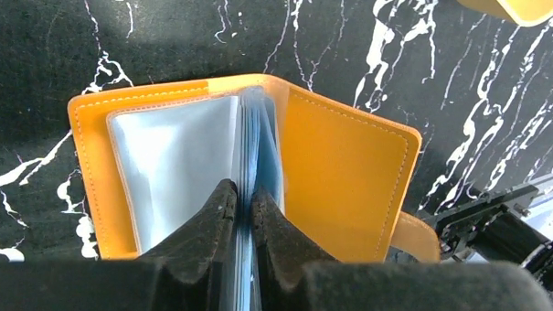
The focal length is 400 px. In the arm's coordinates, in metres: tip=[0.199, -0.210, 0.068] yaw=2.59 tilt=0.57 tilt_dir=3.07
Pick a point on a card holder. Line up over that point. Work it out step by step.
Card holder: at (345, 163)
Going straight down, the gripper lands at: (211, 147)
Gap right in the image: about 0.047 m
Gap up in the image: about -0.004 m
Image right, in the arm's axes = (cos(yaw), sin(yaw)) = (cos(2.59), sin(2.59)) = (-0.852, 0.524)
Image up, in the arm's axes = (-sin(yaw), cos(yaw)) = (-0.524, -0.852)
Move = gap right * image right + gap up * image up = 0.047 * (-0.852, 0.524) + (-0.004) * (-0.524, -0.852) = (-0.038, 0.028) m
Target = tip + move = (0.199, -0.210) + (-0.038, 0.028) = (0.161, -0.182) m
Length of the move = sqrt((-0.038)^2 + 0.028^2) = 0.047 m
Already lined up (within 0.02 m)? 0.047 >= 0.02, so no
